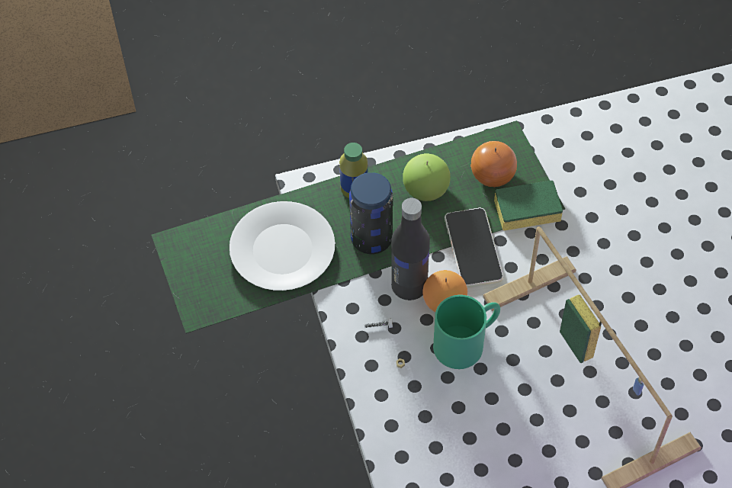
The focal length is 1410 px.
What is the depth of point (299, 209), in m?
2.383
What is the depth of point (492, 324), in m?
2.277
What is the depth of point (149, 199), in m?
3.411
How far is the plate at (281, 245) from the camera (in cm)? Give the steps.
Actual size ≈ 17.4 cm
Edge pixels: (229, 245), (334, 245)
Apparent size = 334 − 229 = 105 px
Distance from the camera = focal length × actual size ÷ apparent size = 1410 × 17.4 ÷ 105 = 233.7 cm
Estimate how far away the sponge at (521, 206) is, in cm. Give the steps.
Actual size ≈ 10.6 cm
Edge pixels: (497, 210), (559, 200)
Apparent size = √((559 − 497)² + (210 − 200)²) = 63 px
Distance from the camera = focal length × actual size ÷ apparent size = 1410 × 10.6 ÷ 63 = 237.2 cm
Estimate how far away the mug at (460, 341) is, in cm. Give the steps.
Actual size ≈ 11.8 cm
Edge pixels: (454, 368), (471, 297)
Apparent size = √((471 − 454)² + (368 − 297)²) = 73 px
Distance from the camera = focal length × actual size ÷ apparent size = 1410 × 11.8 ÷ 73 = 227.9 cm
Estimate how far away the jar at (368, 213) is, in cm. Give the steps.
Actual size ≈ 6.7 cm
Edge pixels: (350, 213), (392, 213)
Apparent size = 392 − 350 = 42 px
Distance from the camera = focal length × actual size ÷ apparent size = 1410 × 6.7 ÷ 42 = 224.9 cm
